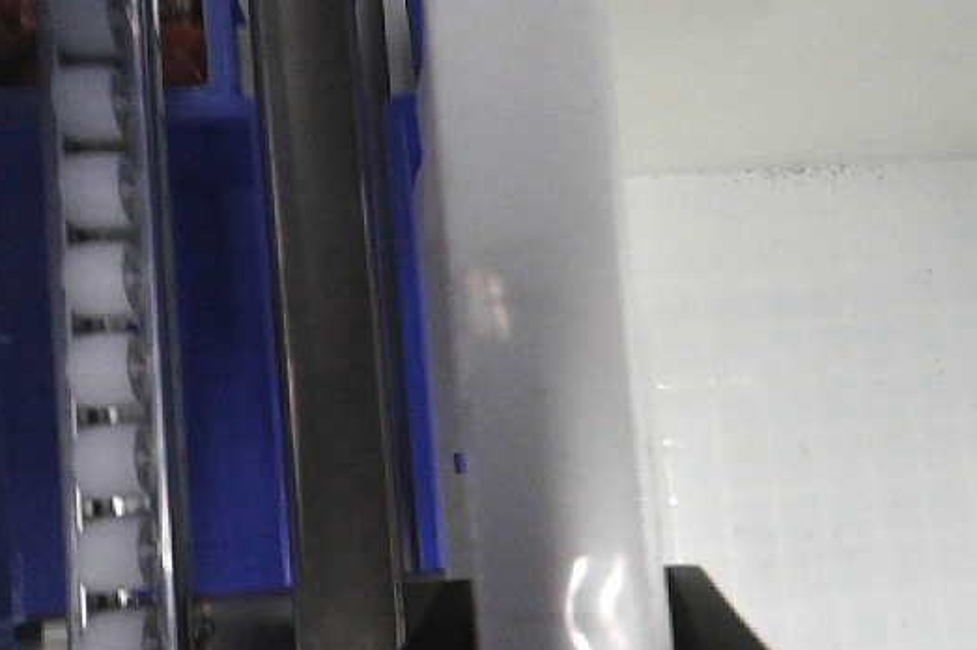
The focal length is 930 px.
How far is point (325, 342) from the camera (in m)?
0.337
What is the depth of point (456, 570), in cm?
15.9
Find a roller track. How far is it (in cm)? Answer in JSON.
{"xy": [105, 374], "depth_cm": 35.4}
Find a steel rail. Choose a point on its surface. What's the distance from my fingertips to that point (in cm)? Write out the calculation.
Where the fingertips would meet: pixel (566, 636), depth ≈ 12.0 cm
Steel rail: pixel (325, 374), depth ≈ 33.4 cm
Ahead = object depth - fingertip depth = 33.4 - 12.0 = 21.4 cm
Right of the fingertips ≈ -8.6 cm
Down from the fingertips ≈ -4.0 cm
Distance = sqrt(ahead^2 + right^2 + down^2) = sqrt(21.4^2 + (-8.6)^2 + (-4.0)^2) = 23.4 cm
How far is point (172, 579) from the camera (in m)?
0.357
